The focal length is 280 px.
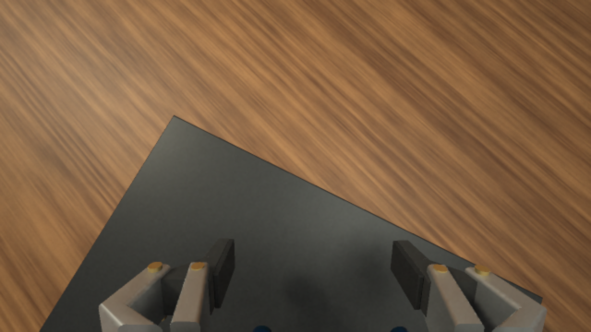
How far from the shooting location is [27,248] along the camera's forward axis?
0.797ft

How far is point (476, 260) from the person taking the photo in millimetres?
235

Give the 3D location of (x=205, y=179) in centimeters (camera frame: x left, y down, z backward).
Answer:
(5.4, 0.8, -16.5)

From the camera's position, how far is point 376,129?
0.259 m

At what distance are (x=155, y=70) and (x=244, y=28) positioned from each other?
99mm

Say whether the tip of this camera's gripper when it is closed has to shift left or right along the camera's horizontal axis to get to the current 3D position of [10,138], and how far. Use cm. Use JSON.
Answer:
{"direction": "left", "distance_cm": 28.0}

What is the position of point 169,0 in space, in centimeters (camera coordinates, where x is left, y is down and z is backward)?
(13.3, -17.5, -29.1)

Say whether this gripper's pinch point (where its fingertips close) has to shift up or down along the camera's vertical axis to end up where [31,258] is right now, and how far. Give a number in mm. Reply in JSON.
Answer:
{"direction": "down", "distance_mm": 41}

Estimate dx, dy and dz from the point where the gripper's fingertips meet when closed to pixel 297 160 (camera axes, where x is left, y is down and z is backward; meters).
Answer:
(0.006, -0.045, -0.128)

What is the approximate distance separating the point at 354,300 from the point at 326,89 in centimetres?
18.9

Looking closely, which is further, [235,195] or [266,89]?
[266,89]

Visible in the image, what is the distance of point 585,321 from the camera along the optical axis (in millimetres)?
224

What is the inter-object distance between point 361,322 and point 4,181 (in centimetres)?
33.0

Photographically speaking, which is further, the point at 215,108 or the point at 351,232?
the point at 215,108

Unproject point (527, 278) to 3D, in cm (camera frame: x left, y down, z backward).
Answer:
(-19.4, 9.5, -23.1)

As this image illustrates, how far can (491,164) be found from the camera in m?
0.251

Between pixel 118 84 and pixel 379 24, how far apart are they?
0.269 meters

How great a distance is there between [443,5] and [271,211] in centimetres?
28.3

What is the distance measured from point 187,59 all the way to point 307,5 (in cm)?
13.5

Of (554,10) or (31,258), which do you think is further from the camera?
(554,10)

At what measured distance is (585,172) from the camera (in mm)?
248

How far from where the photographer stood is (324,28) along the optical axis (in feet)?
0.925

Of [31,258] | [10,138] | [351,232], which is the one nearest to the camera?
[351,232]

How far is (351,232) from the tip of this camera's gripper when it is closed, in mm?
39

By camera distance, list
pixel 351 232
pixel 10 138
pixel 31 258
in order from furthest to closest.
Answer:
pixel 10 138
pixel 31 258
pixel 351 232

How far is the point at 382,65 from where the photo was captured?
0.272 meters

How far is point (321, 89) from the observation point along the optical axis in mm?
268
